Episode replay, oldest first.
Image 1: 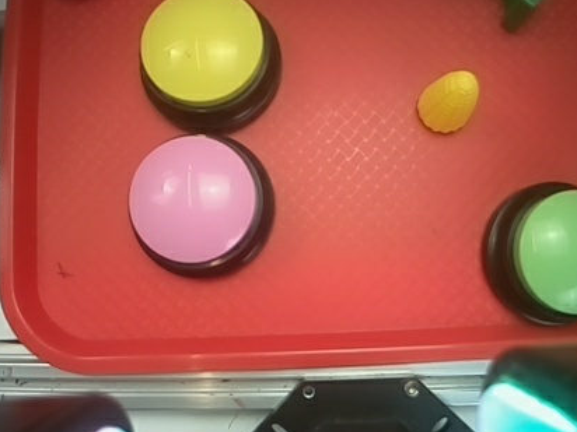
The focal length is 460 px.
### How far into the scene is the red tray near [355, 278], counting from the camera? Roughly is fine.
~28 centimeters

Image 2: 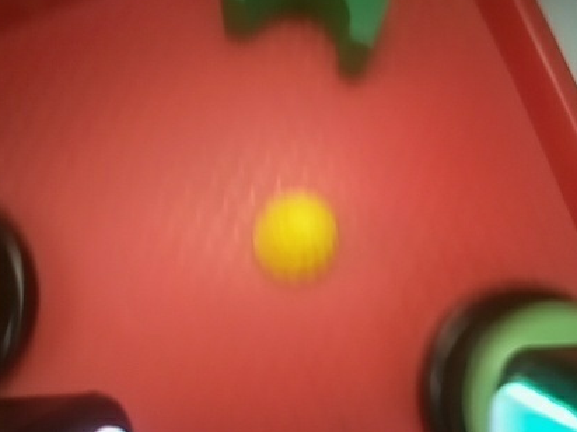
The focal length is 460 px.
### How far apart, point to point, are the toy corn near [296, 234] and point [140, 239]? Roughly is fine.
~7 centimeters

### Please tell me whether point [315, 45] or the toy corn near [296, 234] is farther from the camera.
Point [315, 45]

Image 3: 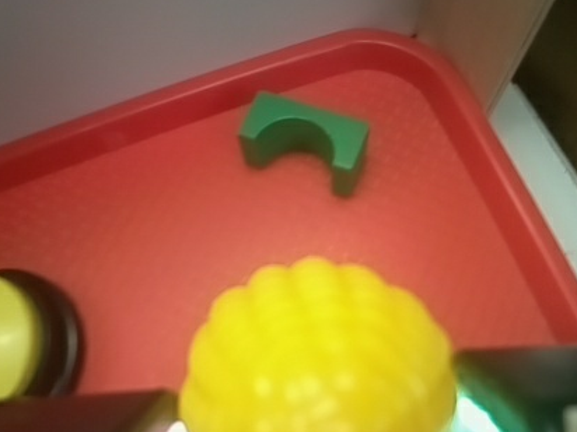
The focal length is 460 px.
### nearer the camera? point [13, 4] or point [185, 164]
Point [13, 4]

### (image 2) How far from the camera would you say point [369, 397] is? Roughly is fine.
~18 centimeters

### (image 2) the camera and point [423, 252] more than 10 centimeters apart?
Yes

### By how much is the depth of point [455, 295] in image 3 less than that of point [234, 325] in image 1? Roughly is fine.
6 centimeters

